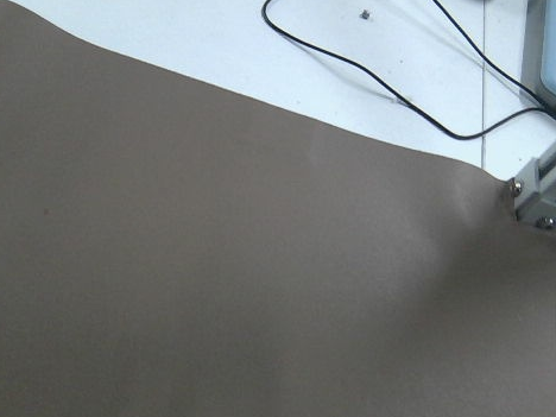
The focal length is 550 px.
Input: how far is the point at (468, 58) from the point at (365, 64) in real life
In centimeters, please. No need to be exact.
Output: 13 centimeters
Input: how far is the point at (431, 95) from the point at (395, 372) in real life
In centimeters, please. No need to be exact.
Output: 35 centimeters
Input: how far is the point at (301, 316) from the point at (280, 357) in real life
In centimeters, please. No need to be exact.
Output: 2 centimeters
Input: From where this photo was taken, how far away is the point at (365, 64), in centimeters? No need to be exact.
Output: 55 centimeters
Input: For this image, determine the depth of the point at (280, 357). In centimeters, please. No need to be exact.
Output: 25 centimeters
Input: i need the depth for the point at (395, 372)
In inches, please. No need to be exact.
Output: 10 inches
